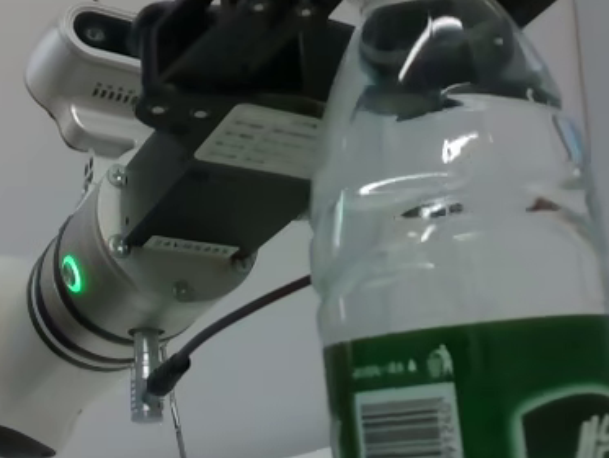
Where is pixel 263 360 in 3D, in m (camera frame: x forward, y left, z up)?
(0.795, 0.033, -0.106)

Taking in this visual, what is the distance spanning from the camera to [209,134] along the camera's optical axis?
212 millimetres

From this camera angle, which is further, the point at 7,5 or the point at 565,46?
the point at 565,46

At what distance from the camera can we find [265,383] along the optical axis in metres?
0.80

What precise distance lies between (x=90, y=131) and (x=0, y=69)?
0.42 meters

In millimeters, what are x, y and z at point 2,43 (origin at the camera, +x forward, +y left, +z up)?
(725, 218, 134)

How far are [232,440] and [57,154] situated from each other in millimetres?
265

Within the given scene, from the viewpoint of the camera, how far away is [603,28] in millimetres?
788

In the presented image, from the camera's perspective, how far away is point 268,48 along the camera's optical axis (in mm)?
181

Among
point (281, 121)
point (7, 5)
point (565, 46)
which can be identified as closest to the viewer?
point (281, 121)

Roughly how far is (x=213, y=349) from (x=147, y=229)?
0.52 meters

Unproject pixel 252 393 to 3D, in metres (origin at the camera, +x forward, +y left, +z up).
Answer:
(0.796, 0.042, -0.133)

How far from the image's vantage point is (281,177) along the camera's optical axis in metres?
0.24

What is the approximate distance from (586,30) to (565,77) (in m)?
0.04

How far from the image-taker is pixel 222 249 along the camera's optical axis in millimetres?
289

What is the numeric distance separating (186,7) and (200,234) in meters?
0.10

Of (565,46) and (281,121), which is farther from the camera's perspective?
(565,46)

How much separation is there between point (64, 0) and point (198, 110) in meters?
0.57

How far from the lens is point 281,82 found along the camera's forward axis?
19.6 centimetres

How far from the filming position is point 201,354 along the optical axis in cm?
78.3

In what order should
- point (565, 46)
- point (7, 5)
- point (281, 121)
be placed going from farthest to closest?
point (565, 46) → point (7, 5) → point (281, 121)

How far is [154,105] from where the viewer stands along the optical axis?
7.79 inches
